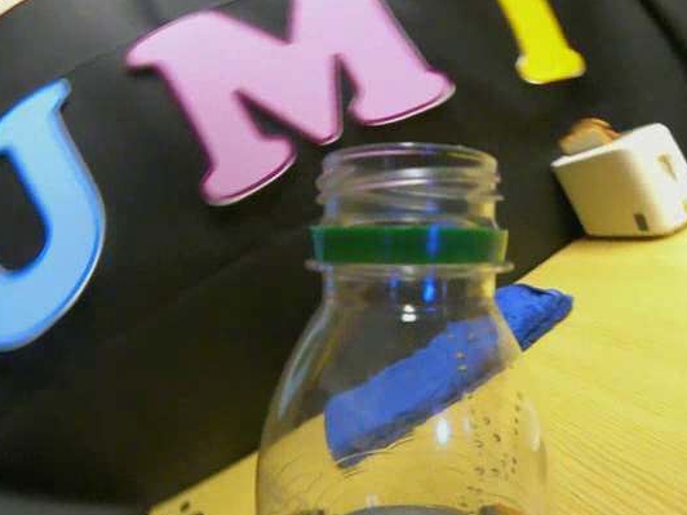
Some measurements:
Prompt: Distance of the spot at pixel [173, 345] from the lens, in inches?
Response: Maybe 18.7 in.

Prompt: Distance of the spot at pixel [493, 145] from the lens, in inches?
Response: Maybe 21.5 in.

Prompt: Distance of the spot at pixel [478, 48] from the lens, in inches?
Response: Maybe 20.5 in.

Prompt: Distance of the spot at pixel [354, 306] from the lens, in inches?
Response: Maybe 3.2 in.

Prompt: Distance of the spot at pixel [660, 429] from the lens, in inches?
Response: Maybe 7.7 in.

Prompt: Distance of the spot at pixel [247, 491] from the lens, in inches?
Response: Maybe 16.6 in.

